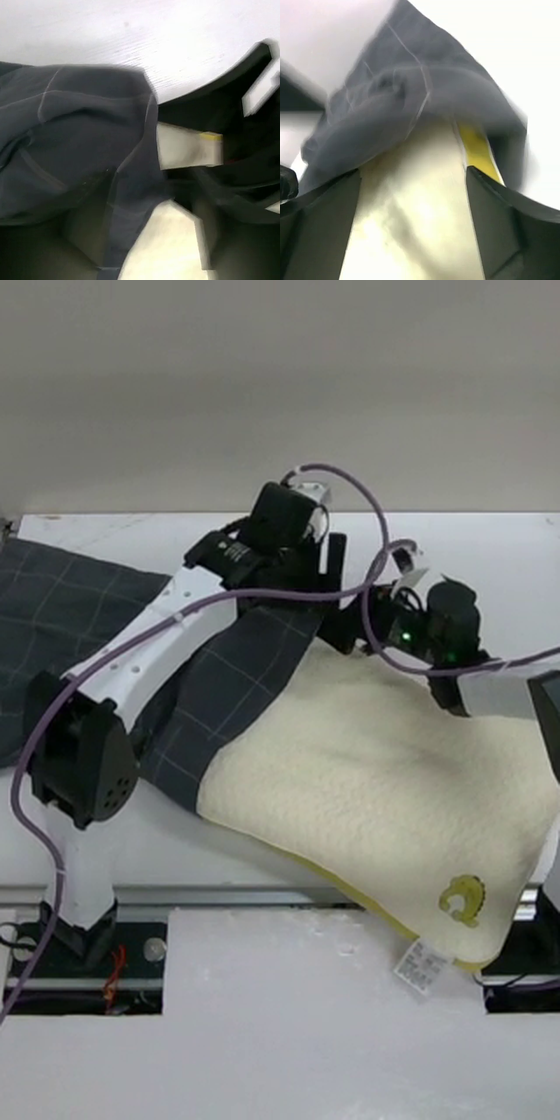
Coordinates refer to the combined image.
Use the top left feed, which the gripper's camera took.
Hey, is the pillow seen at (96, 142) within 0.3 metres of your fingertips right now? yes
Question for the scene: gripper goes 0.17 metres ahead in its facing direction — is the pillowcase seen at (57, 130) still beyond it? no
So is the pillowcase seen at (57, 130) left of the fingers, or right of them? left
